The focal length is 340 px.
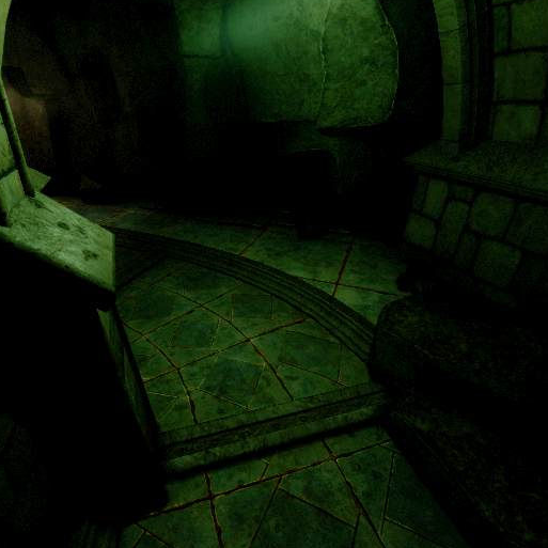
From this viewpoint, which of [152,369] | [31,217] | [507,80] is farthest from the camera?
[507,80]

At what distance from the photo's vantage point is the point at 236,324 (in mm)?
5231

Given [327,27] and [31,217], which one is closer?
[31,217]

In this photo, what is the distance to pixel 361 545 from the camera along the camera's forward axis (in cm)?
270

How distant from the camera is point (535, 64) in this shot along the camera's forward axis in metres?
4.37

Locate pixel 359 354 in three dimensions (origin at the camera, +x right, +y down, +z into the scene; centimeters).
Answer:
(113, 108, 468)

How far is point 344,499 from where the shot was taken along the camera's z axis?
2997 mm

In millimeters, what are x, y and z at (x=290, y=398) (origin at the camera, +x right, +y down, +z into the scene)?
(170, 1452, 3967)

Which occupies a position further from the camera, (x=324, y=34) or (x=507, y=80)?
(x=324, y=34)

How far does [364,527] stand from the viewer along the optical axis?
2813 millimetres

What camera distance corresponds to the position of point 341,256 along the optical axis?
7.02 metres

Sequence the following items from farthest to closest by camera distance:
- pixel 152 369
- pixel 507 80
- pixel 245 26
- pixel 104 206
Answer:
pixel 104 206
pixel 245 26
pixel 507 80
pixel 152 369

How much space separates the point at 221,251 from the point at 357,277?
274 centimetres

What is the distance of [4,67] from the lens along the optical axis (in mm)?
9287

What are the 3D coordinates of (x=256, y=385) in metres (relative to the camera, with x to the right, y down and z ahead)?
(-0.22, 1.35, 4.13)

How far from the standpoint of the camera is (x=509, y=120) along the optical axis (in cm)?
494

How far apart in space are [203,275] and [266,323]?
6.57 ft

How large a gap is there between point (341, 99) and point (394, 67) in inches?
38.5

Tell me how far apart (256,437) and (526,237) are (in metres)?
4.31

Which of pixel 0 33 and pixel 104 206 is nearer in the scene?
pixel 0 33

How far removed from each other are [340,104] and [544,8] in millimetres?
2694

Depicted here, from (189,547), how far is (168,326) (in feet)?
9.83

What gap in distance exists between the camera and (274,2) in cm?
585
